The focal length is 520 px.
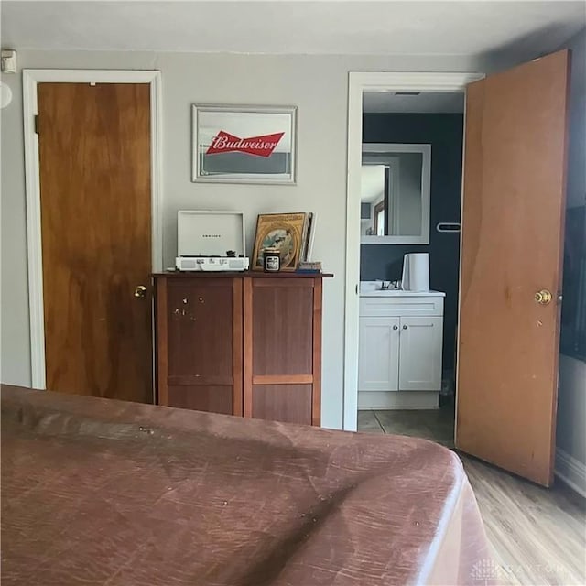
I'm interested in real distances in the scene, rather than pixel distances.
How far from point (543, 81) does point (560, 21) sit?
0.27 m

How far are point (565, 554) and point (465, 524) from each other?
147cm

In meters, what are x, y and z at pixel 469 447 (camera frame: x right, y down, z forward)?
(0.97, 0.85, 2.87)

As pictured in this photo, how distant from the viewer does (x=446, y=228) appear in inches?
163

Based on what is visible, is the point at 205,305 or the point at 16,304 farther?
the point at 16,304

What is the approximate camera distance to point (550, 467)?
248 centimetres

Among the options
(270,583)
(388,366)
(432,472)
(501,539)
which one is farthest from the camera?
(388,366)

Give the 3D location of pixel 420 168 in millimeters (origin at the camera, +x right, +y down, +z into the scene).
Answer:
(1007, -985, 4098)

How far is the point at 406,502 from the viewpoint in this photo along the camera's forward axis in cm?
76

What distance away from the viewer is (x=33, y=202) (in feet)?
9.26

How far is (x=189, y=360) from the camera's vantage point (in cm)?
246

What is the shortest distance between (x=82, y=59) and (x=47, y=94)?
0.27 m

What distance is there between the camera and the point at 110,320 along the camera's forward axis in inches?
114

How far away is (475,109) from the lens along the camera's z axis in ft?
9.14

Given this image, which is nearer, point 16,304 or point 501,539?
point 501,539

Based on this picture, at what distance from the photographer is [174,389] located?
2480 mm

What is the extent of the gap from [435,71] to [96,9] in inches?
68.7

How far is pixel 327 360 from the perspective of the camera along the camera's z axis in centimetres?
296

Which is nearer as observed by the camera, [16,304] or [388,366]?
[16,304]

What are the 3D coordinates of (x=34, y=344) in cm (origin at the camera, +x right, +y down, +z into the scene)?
(-144, 29, 288)

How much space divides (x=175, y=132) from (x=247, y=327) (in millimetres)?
1195

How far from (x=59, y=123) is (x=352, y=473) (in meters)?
2.65

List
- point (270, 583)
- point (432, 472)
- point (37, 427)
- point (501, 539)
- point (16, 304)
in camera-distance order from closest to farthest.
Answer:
point (270, 583) < point (432, 472) < point (37, 427) < point (501, 539) < point (16, 304)
